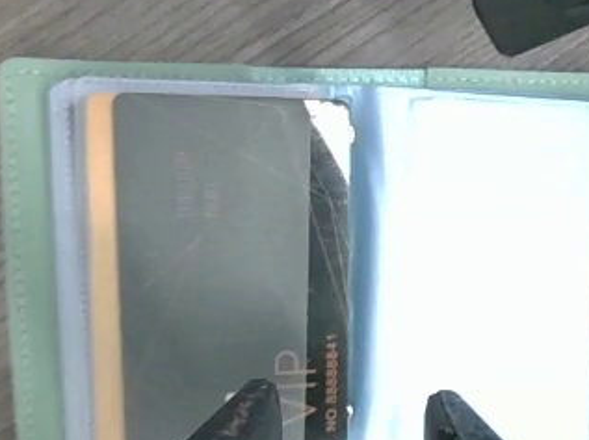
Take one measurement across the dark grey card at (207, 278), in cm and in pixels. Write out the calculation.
Physical size ≈ 4.4 cm
Endpoints: (119, 278), (307, 278)
Apparent size = 307 − 119 = 188 px
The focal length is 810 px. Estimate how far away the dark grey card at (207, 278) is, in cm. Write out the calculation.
Depth = focal length × physical size / apparent size = 810 × 4.4 / 188 = 19.0 cm
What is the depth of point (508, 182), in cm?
20.3
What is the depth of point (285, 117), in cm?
19.0
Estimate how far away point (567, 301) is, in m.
0.211
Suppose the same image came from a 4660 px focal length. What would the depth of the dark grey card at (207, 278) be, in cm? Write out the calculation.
Depth = focal length × physical size / apparent size = 4660 × 4.4 / 188 = 109.1 cm
